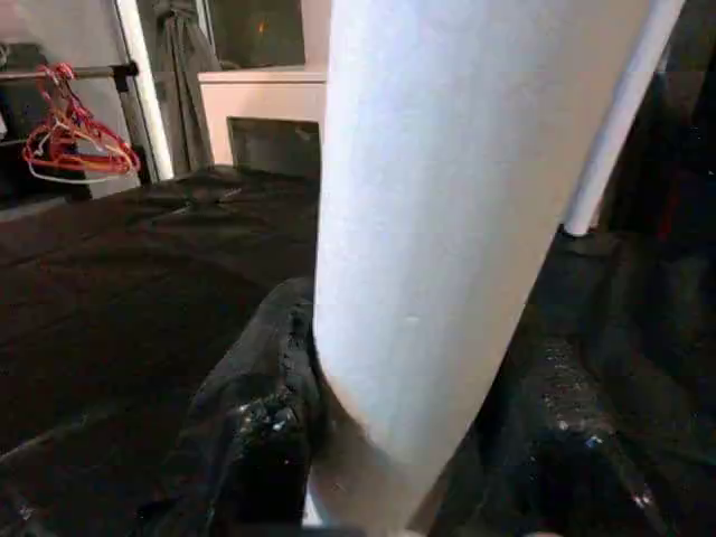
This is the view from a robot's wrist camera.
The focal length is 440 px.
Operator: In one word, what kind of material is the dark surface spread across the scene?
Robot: Fabric
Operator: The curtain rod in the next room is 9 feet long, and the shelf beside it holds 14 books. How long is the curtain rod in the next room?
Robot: The curtain rod in the next room is 9 feet long.
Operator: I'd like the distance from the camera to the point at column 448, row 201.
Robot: ~61 millimeters
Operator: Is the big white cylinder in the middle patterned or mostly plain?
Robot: It is mostly plain white, with a smooth-looking surface.
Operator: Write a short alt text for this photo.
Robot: A gripper's view of a thick white tube above dark fabric, with red hangers on a rail in the background.
